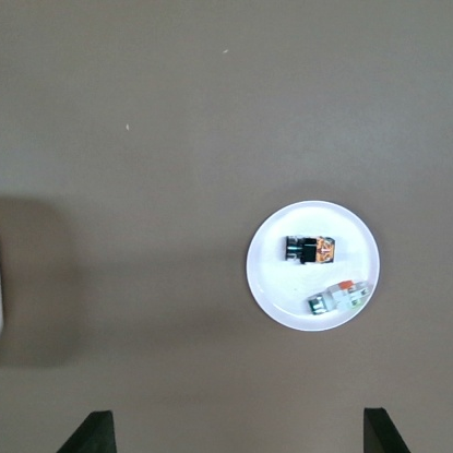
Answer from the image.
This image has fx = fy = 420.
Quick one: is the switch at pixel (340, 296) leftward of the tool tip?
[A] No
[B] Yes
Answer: A
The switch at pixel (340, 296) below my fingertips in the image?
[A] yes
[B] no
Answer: B
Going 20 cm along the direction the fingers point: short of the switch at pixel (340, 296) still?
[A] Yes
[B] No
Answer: A
